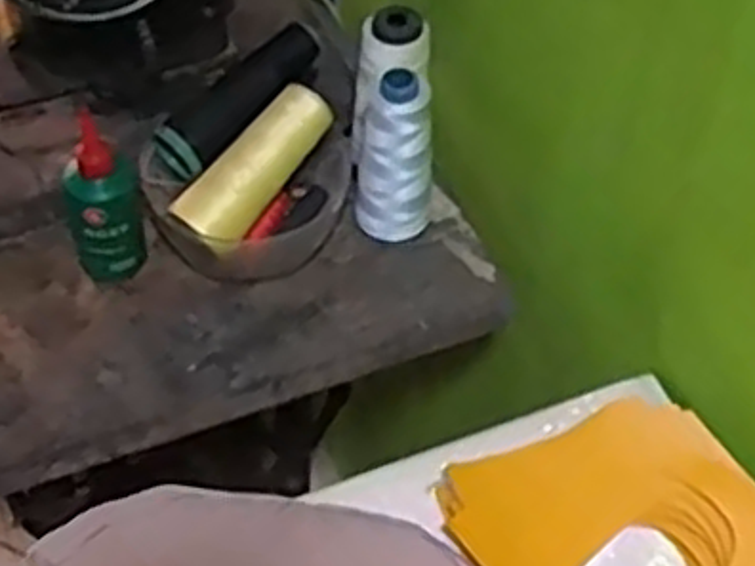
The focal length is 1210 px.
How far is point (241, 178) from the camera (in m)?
0.69
